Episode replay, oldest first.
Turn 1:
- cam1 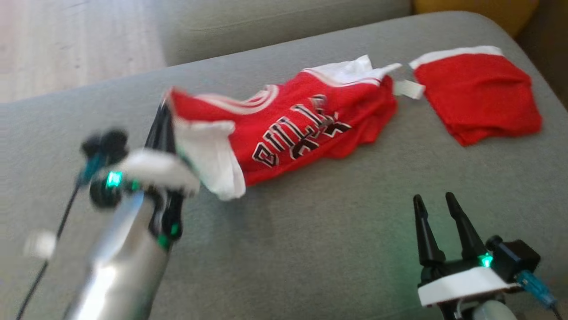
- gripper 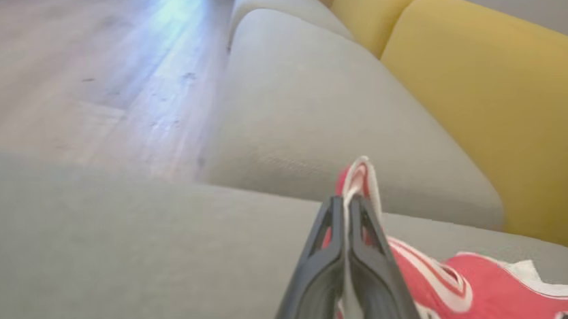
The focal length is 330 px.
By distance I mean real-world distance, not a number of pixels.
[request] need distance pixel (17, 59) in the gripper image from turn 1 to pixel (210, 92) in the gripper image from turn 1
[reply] Straight line: 0.585 m.
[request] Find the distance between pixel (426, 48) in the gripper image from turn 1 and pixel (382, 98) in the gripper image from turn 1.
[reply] Just about 0.486 m.
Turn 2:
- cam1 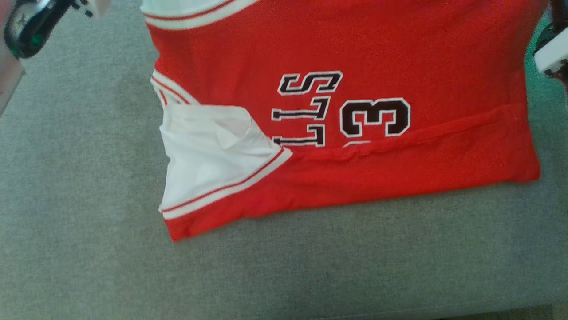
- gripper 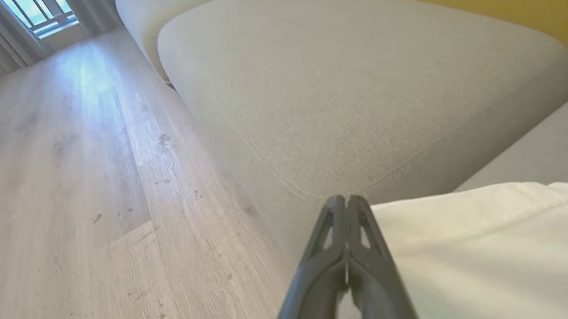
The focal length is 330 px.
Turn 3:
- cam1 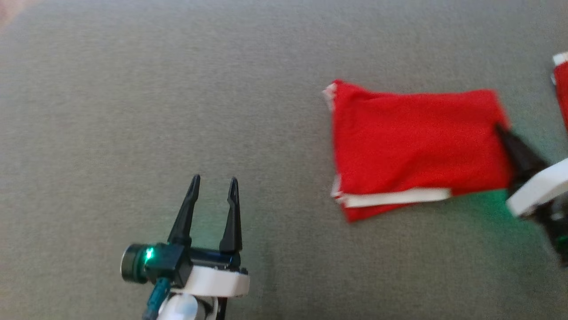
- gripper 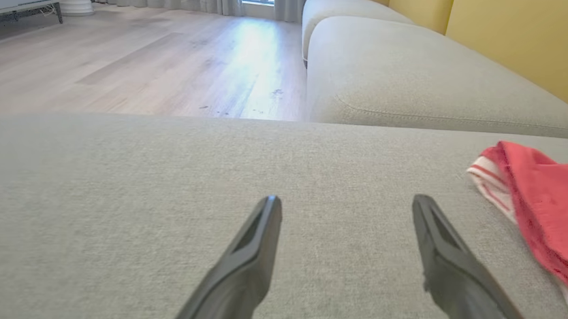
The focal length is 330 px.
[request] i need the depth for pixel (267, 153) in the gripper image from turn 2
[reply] Close to 0.507 m.
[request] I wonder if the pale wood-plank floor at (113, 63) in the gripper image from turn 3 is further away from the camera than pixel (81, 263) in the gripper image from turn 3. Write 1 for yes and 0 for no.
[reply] 1
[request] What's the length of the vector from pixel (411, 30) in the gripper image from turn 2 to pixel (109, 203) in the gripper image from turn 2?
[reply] They're about 1.036 m apart.
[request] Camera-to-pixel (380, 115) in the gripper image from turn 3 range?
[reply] 0.550 m from the camera.
